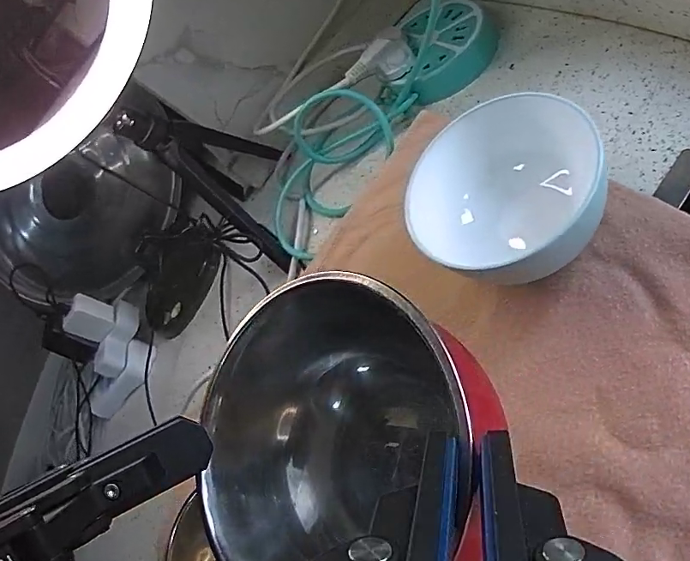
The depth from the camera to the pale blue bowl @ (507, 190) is 28.3 cm.
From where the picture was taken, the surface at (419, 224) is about 28.0 cm away.
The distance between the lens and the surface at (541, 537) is 7.7 cm.
